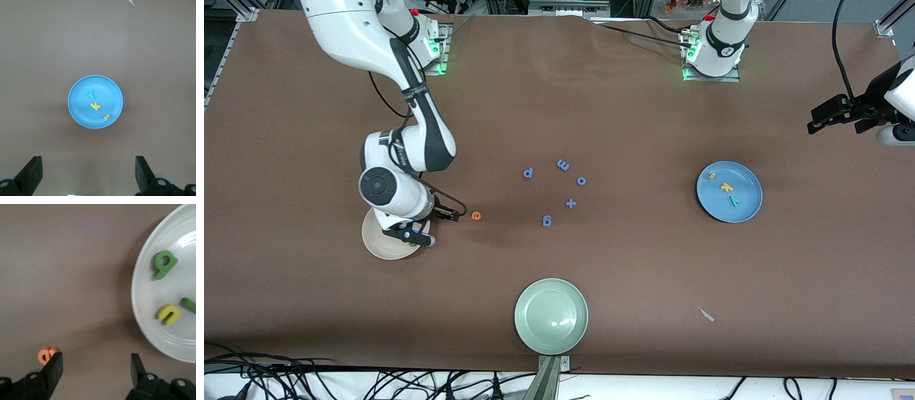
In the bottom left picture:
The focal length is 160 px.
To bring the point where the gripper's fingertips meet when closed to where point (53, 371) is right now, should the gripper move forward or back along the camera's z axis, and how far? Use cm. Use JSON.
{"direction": "back", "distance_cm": 3.2}

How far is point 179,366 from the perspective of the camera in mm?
227

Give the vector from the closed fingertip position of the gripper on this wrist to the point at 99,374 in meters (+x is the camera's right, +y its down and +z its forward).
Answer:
(0.003, 0.046, 0.068)

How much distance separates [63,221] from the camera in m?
0.185

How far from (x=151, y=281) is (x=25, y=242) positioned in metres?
0.159

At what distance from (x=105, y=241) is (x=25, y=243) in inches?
3.79

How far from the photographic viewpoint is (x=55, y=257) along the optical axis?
0.640ft

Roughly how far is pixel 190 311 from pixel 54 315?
0.593ft

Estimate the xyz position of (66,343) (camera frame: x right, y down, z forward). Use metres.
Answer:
(-0.043, 0.058, 0.222)

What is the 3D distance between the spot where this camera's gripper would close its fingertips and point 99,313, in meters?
0.065

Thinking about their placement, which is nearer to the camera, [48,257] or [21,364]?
[48,257]

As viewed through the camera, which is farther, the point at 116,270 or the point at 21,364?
the point at 21,364

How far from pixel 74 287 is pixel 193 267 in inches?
5.92

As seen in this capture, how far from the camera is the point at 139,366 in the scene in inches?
4.95

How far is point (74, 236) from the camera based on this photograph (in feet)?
0.619

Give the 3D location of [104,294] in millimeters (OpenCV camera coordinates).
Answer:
(9, -10, 204)

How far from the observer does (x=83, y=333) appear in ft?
0.714

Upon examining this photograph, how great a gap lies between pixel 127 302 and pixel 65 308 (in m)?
0.082

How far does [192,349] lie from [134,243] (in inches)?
6.32

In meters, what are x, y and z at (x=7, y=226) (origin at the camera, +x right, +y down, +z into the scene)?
(-0.105, -0.087, 0.189)

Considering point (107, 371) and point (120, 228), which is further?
point (107, 371)

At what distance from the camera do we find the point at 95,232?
0.612ft

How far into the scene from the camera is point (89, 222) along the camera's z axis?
0.184m

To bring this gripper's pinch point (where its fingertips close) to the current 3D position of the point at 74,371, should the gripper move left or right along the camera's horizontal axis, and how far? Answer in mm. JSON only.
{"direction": "left", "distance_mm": 34}

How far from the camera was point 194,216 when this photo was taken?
0.556 ft
